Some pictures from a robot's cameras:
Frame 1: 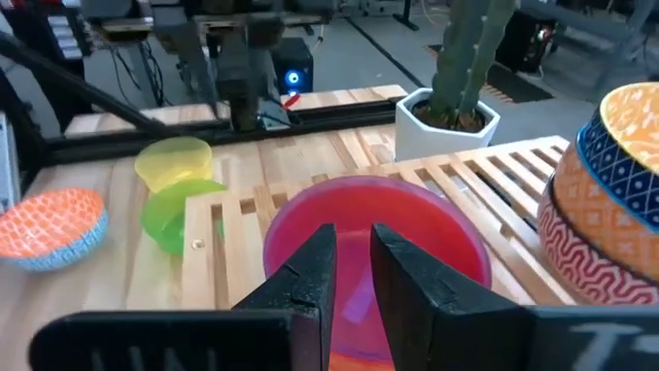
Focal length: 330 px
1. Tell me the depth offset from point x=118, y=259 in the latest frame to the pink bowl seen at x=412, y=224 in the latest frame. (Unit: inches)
-8.6 in
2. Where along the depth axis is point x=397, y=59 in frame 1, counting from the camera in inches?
138.0 in
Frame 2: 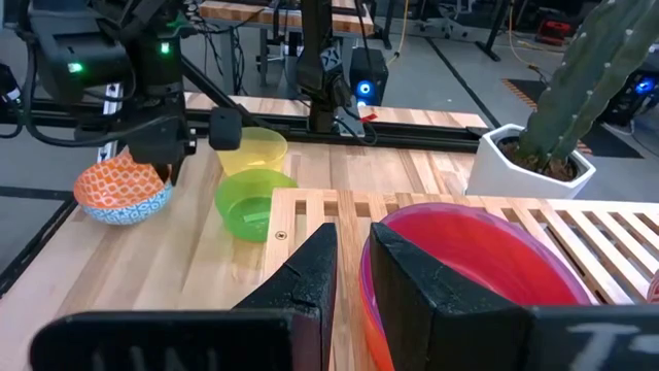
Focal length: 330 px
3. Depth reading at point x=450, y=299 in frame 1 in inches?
2.4 in
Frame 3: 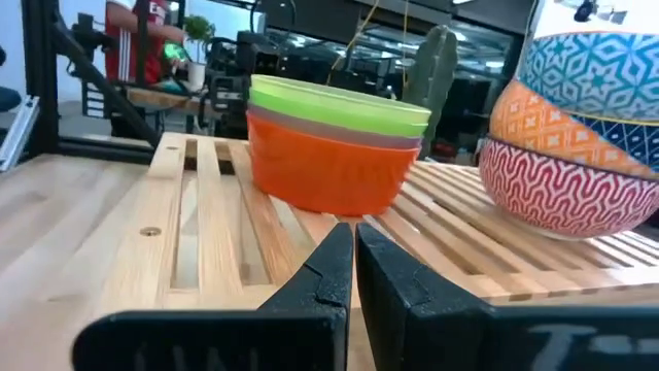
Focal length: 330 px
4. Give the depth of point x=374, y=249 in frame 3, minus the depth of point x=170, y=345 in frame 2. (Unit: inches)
2.0 in
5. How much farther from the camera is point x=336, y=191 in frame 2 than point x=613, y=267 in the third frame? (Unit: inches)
3.5 in
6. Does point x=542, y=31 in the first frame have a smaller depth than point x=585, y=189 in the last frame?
no
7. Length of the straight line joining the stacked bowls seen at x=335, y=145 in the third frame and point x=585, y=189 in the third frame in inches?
6.5 in
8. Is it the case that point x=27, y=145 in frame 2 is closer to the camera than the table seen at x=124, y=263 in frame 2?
no
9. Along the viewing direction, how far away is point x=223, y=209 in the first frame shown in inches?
10.9 in
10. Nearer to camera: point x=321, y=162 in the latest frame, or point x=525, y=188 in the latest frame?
point x=321, y=162 in the latest frame
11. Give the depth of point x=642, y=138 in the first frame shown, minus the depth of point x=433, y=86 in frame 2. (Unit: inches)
-122.1 in
